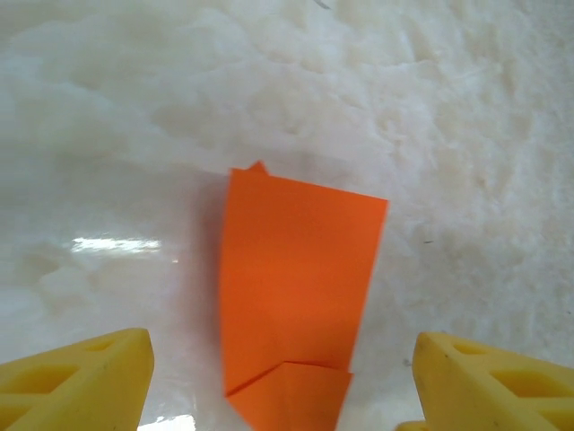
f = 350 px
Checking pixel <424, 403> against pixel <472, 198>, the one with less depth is pixel <424, 403>.
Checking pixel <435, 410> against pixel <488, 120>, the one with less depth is pixel <435, 410>.
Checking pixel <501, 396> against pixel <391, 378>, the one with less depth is pixel <501, 396>.
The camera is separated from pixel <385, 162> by 26.3 centimetres.
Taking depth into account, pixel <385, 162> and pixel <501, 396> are 21.9 centimetres apart.
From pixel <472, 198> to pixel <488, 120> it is 8.8 centimetres.
